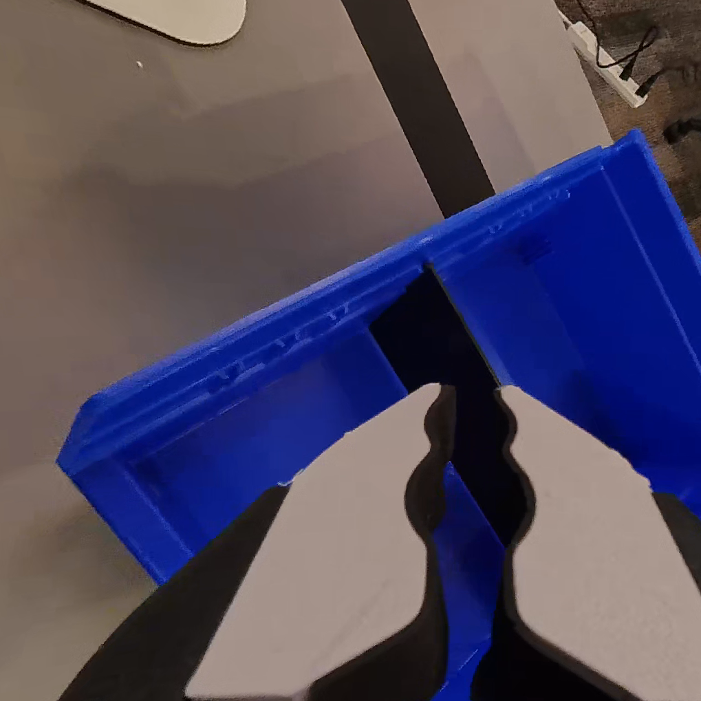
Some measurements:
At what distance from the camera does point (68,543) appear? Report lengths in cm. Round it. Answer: 24 cm or so.
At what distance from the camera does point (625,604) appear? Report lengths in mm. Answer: 63 mm.
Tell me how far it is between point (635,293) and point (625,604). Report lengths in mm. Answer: Roughly 290 mm in a straight line.
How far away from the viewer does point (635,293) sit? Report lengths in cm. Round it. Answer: Roughly 31 cm from the viewpoint.
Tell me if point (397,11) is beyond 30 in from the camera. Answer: no
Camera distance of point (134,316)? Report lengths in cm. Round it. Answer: It's 27 cm away.
